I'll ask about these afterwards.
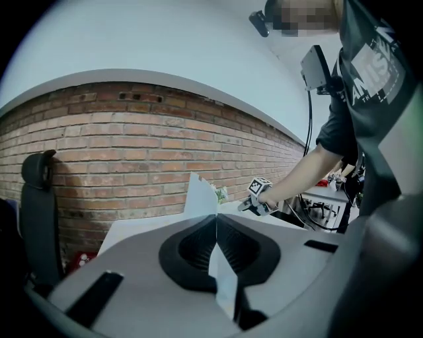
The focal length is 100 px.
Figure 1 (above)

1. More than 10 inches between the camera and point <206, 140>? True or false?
True
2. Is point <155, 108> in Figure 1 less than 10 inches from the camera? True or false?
False
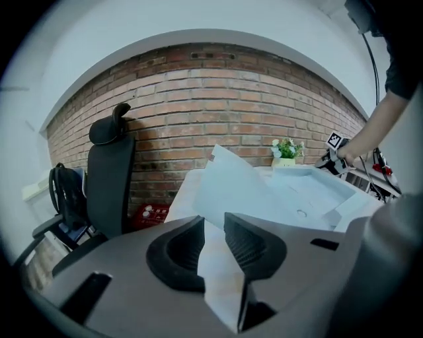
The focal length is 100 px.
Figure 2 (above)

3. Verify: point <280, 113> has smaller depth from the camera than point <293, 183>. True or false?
False
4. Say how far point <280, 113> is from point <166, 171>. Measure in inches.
About 28.5 inches
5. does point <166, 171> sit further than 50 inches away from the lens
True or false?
False
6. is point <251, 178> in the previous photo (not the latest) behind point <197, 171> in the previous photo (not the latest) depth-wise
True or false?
True
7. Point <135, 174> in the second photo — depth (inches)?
About 20.1 inches
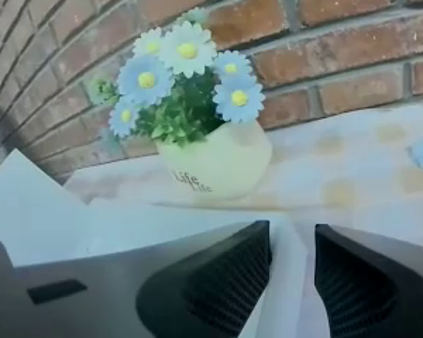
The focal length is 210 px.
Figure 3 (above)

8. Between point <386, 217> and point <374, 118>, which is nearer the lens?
Point <386, 217>
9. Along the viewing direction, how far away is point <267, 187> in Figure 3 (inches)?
About 8.8 inches
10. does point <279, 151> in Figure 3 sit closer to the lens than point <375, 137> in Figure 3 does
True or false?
False
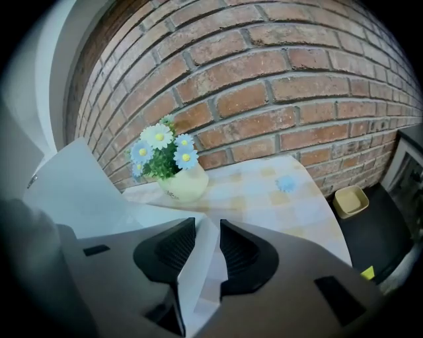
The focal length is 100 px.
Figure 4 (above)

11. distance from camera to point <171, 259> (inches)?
About 2.4 inches
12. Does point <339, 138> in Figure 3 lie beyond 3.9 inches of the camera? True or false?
True
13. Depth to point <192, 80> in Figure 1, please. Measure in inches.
About 14.5 inches
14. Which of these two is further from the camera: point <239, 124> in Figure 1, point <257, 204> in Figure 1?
Point <239, 124> in Figure 1
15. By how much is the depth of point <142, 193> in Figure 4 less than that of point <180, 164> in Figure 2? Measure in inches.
6.1 inches
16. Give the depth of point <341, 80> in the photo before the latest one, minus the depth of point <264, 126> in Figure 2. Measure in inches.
-11.0 inches
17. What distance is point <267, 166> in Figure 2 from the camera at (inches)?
About 21.5 inches
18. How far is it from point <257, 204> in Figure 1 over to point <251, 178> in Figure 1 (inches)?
About 18.1 inches
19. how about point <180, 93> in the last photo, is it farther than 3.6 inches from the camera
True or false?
True
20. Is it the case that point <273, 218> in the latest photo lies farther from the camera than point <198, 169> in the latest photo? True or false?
False
